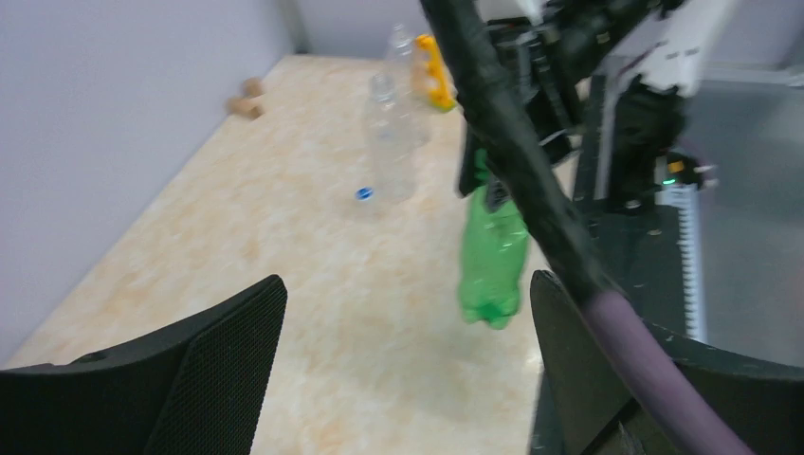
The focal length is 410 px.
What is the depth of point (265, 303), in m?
0.124
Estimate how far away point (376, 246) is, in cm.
61.5
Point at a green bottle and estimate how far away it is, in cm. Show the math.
Location: (495, 231)
Opposite edges: (464, 236), (527, 244)
Size in the image = √((527 - 464)² + (244 - 236)²) = 64 px
Actual size ≈ 5.2 cm
Distance from the camera = focal length × actual size / size in the image = 410 × 5.2 / 64 = 33.3 cm
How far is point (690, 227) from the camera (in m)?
0.559
